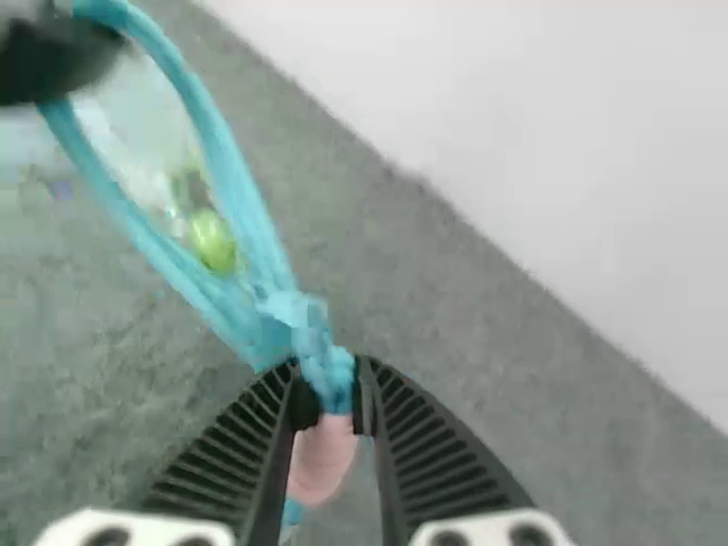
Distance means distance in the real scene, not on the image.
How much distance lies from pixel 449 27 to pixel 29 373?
0.42 meters

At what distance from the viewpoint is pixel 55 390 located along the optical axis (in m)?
0.31

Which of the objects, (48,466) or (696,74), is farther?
(696,74)

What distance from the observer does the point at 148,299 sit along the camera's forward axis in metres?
0.36

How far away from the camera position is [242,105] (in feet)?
1.67

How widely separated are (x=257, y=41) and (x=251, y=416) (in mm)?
552

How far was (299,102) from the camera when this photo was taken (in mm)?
537

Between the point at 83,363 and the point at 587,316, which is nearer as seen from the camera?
the point at 83,363

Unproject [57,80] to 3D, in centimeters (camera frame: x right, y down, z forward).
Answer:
(-9.6, -6.0, 16.5)

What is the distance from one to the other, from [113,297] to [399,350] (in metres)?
0.21

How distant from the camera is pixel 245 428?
0.10 meters

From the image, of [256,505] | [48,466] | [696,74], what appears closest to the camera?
[256,505]

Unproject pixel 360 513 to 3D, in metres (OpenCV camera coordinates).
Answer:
(0.001, 0.153, 0.322)

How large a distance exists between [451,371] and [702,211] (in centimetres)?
24.3

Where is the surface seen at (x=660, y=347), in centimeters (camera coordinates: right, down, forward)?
(28.1, 7.4, 48.3)

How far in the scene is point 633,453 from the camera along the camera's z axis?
1.313 ft

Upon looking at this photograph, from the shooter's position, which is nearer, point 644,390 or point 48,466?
point 48,466

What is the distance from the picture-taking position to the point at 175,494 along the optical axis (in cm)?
8.3

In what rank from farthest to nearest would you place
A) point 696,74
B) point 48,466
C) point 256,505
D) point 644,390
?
point 644,390 > point 696,74 > point 48,466 > point 256,505

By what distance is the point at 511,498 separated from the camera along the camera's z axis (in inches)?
3.22

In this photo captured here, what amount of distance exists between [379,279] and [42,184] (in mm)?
270

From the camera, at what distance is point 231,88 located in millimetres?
521

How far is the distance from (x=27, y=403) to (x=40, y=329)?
0.05 metres
